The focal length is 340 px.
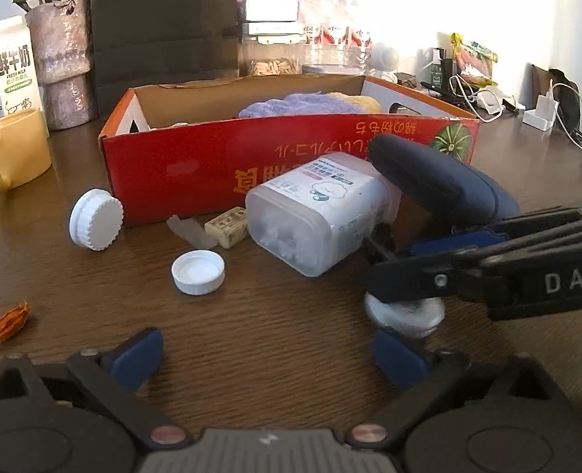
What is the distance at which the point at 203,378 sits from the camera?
140 mm

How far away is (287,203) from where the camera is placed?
18.7 cm

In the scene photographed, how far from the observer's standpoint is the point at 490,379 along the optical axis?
77 mm

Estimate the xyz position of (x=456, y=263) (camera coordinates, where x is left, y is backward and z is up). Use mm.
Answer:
(-62, -118, -9)

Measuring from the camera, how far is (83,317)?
163mm

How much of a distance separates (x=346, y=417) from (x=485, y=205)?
0.143 metres

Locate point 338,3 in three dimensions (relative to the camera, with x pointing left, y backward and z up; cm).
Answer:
(-11.4, -63.5, 51.8)

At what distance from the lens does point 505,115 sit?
73.7 centimetres

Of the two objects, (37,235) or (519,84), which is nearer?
(37,235)

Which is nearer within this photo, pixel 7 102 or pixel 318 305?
pixel 318 305

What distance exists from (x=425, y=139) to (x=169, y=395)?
26.9 cm

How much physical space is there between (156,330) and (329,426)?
0.265ft

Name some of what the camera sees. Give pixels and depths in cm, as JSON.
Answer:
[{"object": "box", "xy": [273, 164], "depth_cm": 24.3}, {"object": "plastic jar", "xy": [319, 219], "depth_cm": 17.6}]

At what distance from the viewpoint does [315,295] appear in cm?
18.7

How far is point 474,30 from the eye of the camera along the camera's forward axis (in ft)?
2.601

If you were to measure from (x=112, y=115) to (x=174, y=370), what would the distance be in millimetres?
210

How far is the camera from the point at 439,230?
247 mm

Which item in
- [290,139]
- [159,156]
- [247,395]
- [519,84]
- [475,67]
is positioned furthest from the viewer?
[519,84]
